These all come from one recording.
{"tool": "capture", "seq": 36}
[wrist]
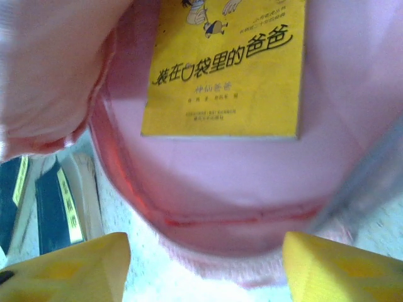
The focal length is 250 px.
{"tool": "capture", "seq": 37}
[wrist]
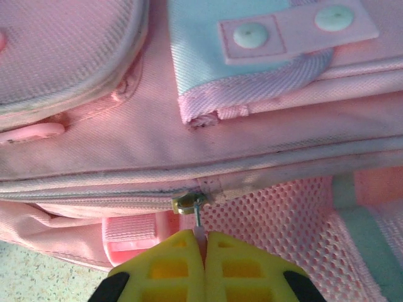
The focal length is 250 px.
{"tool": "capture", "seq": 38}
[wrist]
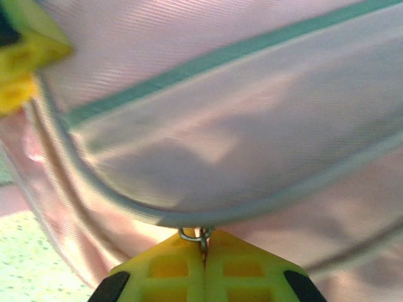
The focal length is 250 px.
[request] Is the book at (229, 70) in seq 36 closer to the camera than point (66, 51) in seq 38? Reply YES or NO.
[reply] NO
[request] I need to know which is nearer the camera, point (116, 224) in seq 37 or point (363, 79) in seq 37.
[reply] Point (363, 79) in seq 37
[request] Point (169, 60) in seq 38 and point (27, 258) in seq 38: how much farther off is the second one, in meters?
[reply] Roughly 0.087 metres
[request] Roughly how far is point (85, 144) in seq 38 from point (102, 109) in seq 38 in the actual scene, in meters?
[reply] Roughly 0.016 metres
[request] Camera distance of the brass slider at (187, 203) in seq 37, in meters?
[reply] Roughly 0.095 metres
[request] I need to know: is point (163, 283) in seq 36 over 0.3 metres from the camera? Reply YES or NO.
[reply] NO
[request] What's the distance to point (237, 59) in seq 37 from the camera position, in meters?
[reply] Roughly 0.088 metres
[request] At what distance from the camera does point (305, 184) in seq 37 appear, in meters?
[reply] Roughly 0.104 metres
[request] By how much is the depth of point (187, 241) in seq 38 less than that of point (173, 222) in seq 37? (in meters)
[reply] 0.031 metres
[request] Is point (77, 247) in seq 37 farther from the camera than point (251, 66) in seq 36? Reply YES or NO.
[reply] NO
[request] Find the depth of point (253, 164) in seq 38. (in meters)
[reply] Roughly 0.097 metres
